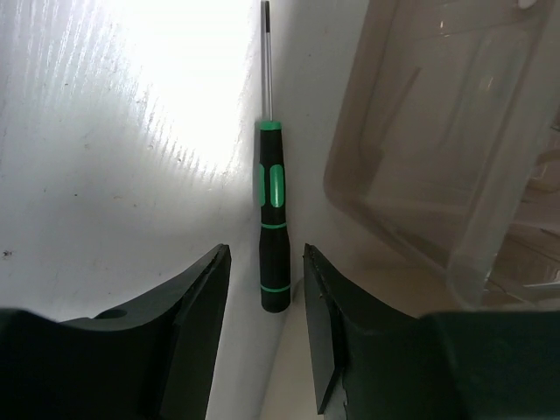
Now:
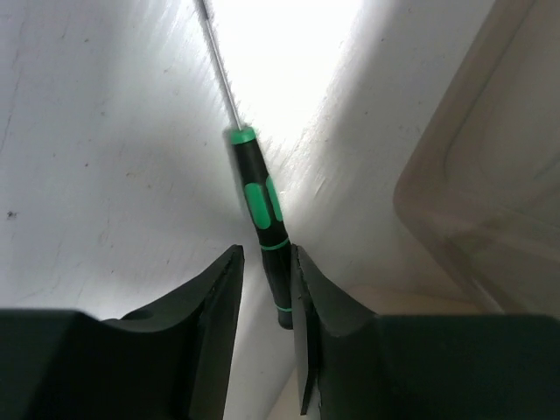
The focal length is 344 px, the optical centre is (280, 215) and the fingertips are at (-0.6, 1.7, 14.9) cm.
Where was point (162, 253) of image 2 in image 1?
[153, 267]
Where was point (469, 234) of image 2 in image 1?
[397, 208]
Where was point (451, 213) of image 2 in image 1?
[376, 192]
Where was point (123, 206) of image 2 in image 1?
[113, 227]
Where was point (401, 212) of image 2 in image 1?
[333, 198]
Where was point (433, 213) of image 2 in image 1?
[362, 195]
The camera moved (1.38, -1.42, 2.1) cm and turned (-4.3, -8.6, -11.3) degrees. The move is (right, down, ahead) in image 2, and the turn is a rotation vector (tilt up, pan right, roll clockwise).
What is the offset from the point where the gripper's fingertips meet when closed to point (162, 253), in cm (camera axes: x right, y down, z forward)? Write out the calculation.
Same point in image 1: (153, 267)
Lens distortion: small
With the camera's turn undone = (153, 267) rotated by (4.3, 8.6, 11.3) degrees = (205, 220)
Shift in x = 205 - 162 = 43 px
Pixels from centre = 205 - 280 = -75 px
Depth = (focal length * move right - pixels from centre * move ahead) / shift = (344 * 1.38 - (-75) * 2.1) / 43 = (474.72 - (-157.5)) / 43 = 632.22 / 43 = 14.7 cm
Right of the camera = (x - centre x) * depth / focal length = (162 - 280) * 14.7 / 344 = -5.0 cm
Down from the camera = (y - centre y) * depth / focal length = (253 - 215) * 14.7 / 344 = 1.6 cm
Offset = (right, down, depth) - fingertips = (-5.0, 1.6, 14.7) - (-0.6, 1.7, 14.9) = (-4.4, -0.1, -0.2) cm
Between the fingers? maybe
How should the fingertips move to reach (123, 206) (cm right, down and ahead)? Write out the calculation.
Same point in image 1: (113, 227)
Lens distortion: small
With the camera's turn undone = (113, 227) rotated by (4.3, 8.6, 11.3) degrees = (175, 175)
Shift in x = 175 - 123 = 52 px
Pixels from centre = 175 - 280 = -105 px
Depth = (focal length * move right - pixels from centre * move ahead) / shift = (344 * 1.38 - (-105) * 2.1) / 52 = (474.72 - (-220.5)) / 52 = 695.22 / 52 = 13.4 cm
Right of the camera = (x - centre x) * depth / focal length = (123 - 280) * 13.4 / 344 = -6.1 cm
Down from the camera = (y - centre y) * depth / focal length = (206 - 215) * 13.4 / 344 = -0.4 cm
Offset = (right, down, depth) - fingertips = (-6.1, -0.4, 13.4) - (-0.6, 1.7, 14.9) = (-5.5, -2.1, -1.5) cm
Between the fingers? no
